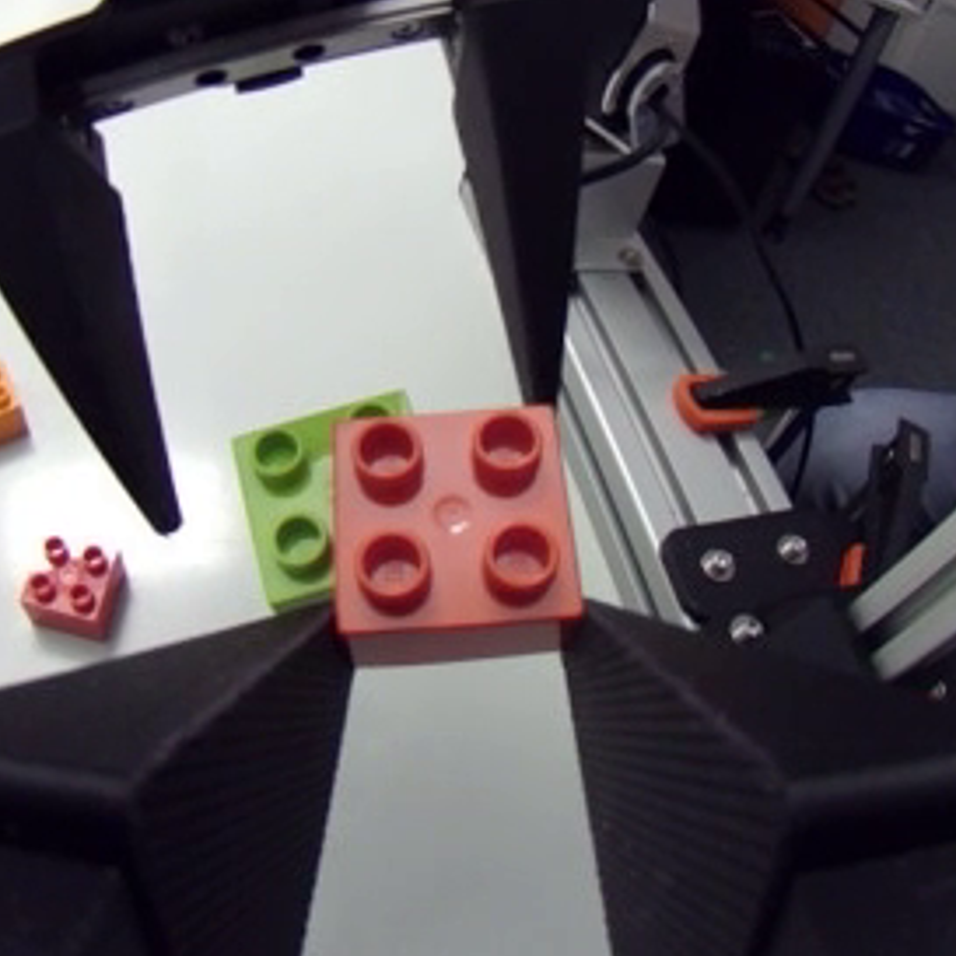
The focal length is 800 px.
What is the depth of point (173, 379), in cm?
35.2
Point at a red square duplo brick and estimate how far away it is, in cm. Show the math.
Location: (456, 548)
Endpoints: (337, 529), (564, 512)
Span in pixels = √((564 − 337)² + (529 − 512)²) = 228 px
Real span ≈ 3.2 cm
Depth = focal length × real span ÷ span in pixels = 800 × 3.2 ÷ 228 = 11.2 cm
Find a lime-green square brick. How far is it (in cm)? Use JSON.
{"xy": [285, 453], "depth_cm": 13.9}
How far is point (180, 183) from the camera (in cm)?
44.6
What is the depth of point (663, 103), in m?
0.35
